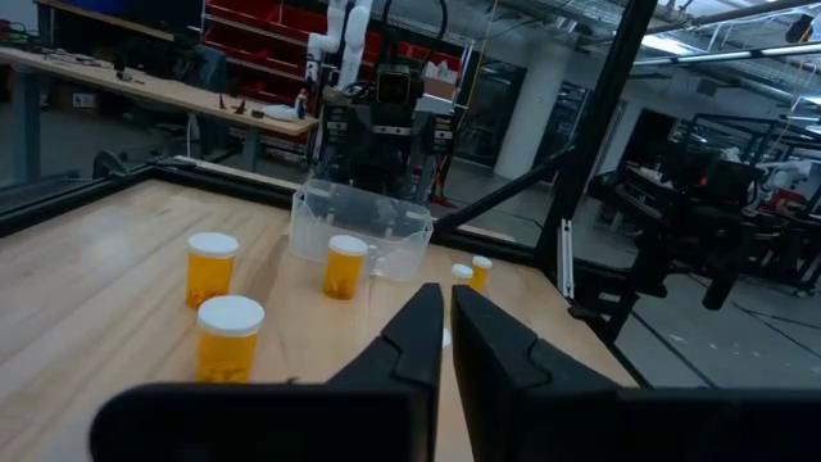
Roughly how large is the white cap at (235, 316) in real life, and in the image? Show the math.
Actual size ≈ 4.3 cm
Edge pixels: (198, 316), (263, 316)
Size in the image = 263 − 198 = 65 px
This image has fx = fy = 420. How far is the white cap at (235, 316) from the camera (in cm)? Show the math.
Distance = focal length × actual size / size in the image = 420 × 4.3 / 65 = 27.8 cm
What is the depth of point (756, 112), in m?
4.60
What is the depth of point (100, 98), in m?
3.56
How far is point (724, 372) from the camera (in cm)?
256.3
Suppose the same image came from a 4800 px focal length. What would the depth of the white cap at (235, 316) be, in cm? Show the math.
Distance = focal length × actual size / size in the image = 4800 × 4.3 / 65 = 317.5 cm
